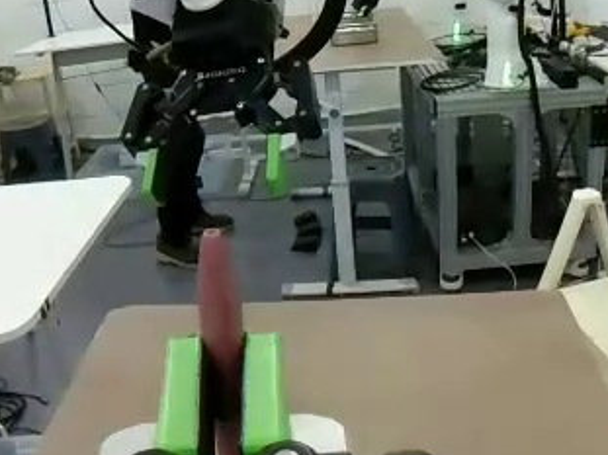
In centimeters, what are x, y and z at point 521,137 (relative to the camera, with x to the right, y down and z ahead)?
(73.8, -29.5, 232.2)

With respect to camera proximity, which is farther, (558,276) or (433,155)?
(433,155)

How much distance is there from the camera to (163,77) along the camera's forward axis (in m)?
0.553

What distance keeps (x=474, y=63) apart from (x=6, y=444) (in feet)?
6.854

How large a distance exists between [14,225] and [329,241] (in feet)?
6.618

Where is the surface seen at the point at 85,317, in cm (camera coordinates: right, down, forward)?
(-90.4, 38.2, 284.9)

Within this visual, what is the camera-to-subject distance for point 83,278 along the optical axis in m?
3.167

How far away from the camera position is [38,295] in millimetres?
987

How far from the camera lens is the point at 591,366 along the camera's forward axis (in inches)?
29.36

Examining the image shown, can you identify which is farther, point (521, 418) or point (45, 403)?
point (45, 403)

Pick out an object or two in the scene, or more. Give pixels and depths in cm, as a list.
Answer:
- reddish-brown pen [219,291]: 15.5 cm

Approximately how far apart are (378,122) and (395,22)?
1.584m

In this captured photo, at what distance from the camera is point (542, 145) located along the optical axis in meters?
2.303

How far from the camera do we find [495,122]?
110.57 inches

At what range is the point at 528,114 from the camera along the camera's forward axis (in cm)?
228.9

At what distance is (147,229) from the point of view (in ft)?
11.752

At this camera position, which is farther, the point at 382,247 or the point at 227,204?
the point at 227,204

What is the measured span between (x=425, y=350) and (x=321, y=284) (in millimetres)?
1996
